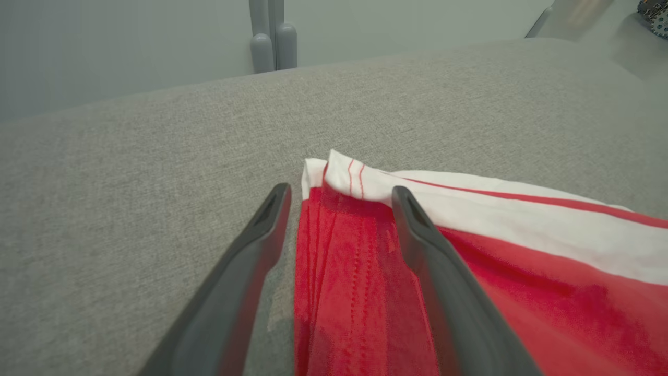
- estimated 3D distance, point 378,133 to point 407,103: 4.5cm
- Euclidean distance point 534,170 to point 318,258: 15.3cm
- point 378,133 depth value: 16.2cm
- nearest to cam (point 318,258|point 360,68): point 318,258
